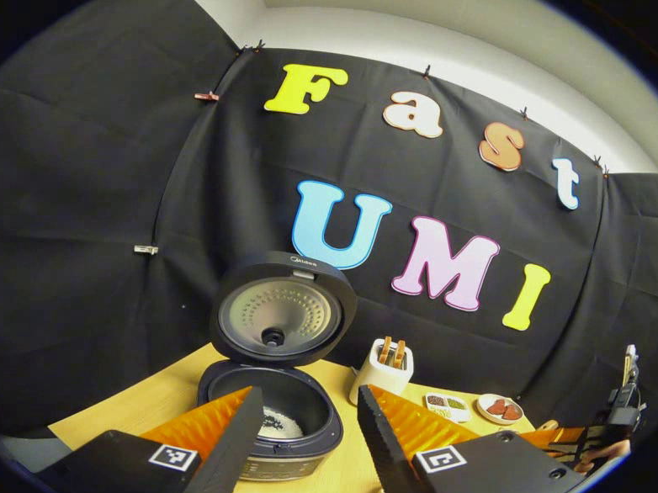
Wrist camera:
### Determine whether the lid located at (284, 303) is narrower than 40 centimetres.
yes

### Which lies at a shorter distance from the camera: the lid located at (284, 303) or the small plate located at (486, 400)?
The lid, it seems.

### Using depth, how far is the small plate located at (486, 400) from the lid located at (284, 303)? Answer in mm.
approx 854 millimetres

